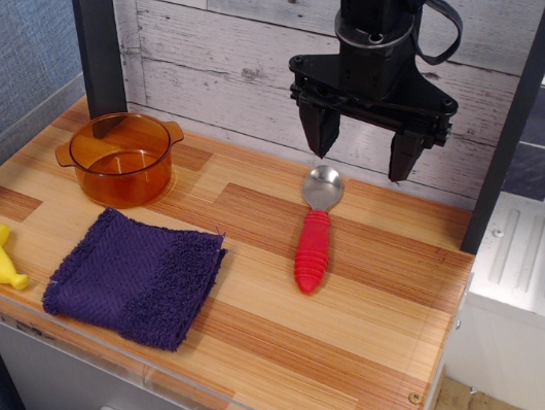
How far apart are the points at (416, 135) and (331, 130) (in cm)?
7.4
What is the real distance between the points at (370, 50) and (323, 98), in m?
0.071
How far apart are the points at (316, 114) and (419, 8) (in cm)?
9.7
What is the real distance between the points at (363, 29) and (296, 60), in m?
0.068
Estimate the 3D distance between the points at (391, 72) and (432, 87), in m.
0.031
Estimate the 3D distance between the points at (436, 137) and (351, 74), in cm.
6.3
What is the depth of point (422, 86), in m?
0.356
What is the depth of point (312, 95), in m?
0.385
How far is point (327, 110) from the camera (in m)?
0.397
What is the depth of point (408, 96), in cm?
35.4
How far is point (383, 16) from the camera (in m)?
0.304
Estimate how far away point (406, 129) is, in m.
0.364
